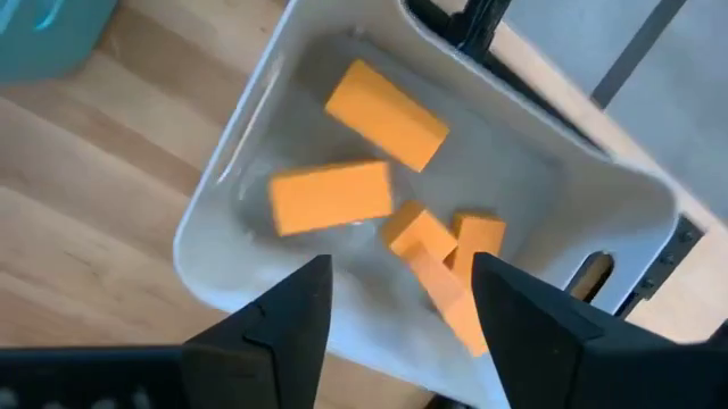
Does the white plastic bin located at x=582, y=205 appear on the left or right relative to the tool tip? Use a full sentence.
Answer:
With the gripper as reference, the white plastic bin located at x=582, y=205 sits to the right.
What advance is still needed to bring the fingertips level with the teal bin located at x=51, y=28? Roughly is fine. Use a full sentence.
Answer:
The forward distance from the fingertips along the gripper's axis to the teal bin located at x=51, y=28 is 57 millimetres.
Range to the white plastic bin located at x=582, y=205? Roughly is fine. Use a full sentence.
Answer:
The z-distance from the camera to the white plastic bin located at x=582, y=205 is 223 millimetres.
Which way should you move, and how far in each direction, so you point directly at the teal bin located at x=51, y=28? Roughly is fine. Use a full sentence.
Answer:
Aiming the tool tip at the teal bin located at x=51, y=28 without moving forward requires 132 millimetres to the left and 70 millimetres up.
